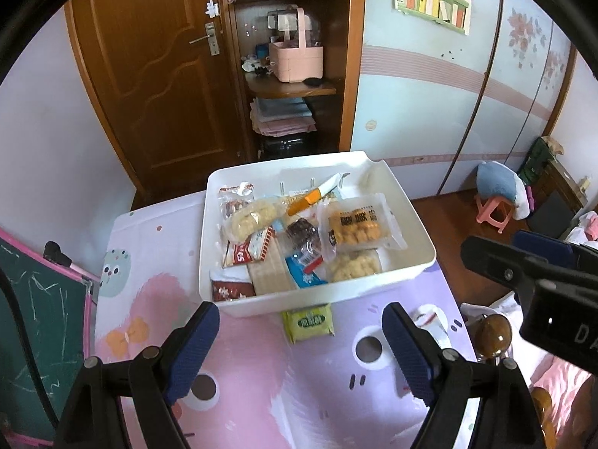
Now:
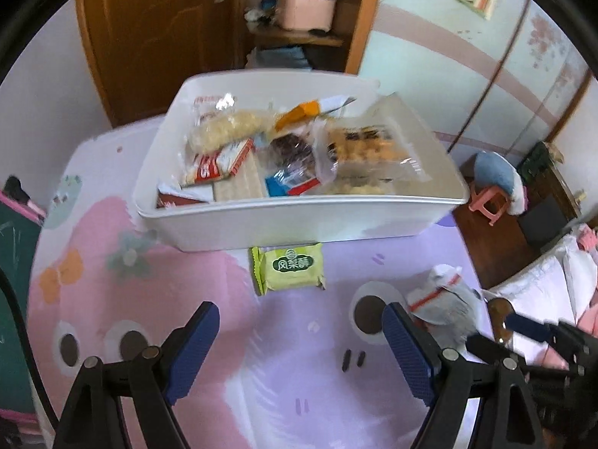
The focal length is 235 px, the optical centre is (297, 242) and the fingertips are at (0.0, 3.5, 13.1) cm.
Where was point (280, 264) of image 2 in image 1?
[302, 322]
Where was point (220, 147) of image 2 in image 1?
[249, 237]
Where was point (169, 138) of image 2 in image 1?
[208, 231]
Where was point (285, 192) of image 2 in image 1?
[301, 271]
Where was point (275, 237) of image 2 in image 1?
[298, 304]
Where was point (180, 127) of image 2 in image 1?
[213, 217]
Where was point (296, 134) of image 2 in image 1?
[305, 217]
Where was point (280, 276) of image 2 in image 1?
[303, 330]
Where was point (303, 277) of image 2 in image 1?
[319, 329]
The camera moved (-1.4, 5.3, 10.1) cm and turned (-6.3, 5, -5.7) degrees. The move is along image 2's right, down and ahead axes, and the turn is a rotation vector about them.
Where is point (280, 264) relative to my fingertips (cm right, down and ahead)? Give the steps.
In image 1: (302, 322)
Lens distortion: too large to triangulate
Estimated depth ~ 21.4 cm
Right of the camera = (x - centre x) * depth / focal length = (280 - 297) * 21.4 / 235 = -1.5 cm
Down from the camera = (y - centre y) * depth / focal length = (264 - 242) * 21.4 / 235 = 2.0 cm
From the fingertips = (right, down, depth) - fingertips = (-1.5, 2.0, 21.4) - (0.0, 3.5, 13.1) = (-1.5, -1.5, 8.3) cm
Between the fingers? no
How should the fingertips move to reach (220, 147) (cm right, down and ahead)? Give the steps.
In image 1: (249, 237)
Lens distortion: too large to triangulate
Estimated depth ~ 24.4 cm
Right of the camera ~ -8.9 cm
Down from the camera ~ -10.9 cm
From the fingertips = (right, down, depth) - fingertips = (-8.9, -10.9, 24.4) - (0.0, 3.5, 13.1) = (-8.9, -14.4, 11.3) cm
Between the fingers? no
